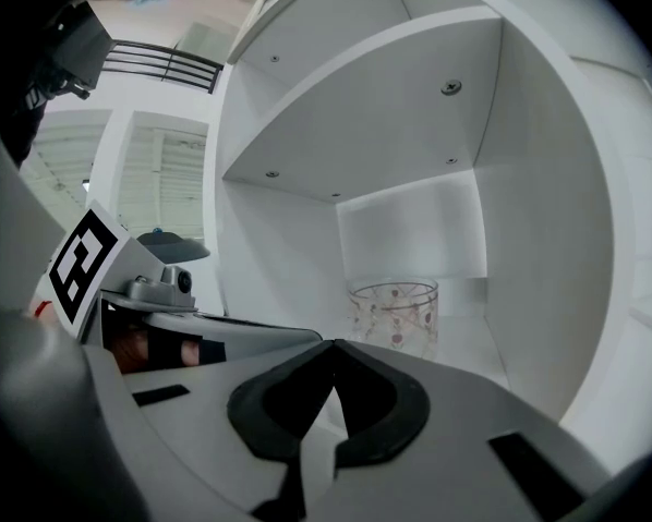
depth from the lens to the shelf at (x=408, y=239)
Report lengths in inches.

11.0 in

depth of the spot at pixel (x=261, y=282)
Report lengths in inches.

7.8 in

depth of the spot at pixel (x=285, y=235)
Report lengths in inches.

9.1 in

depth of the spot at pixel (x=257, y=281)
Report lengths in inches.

7.6 in

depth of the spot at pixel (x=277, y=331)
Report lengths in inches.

3.6 in

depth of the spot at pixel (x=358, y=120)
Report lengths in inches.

4.1 in

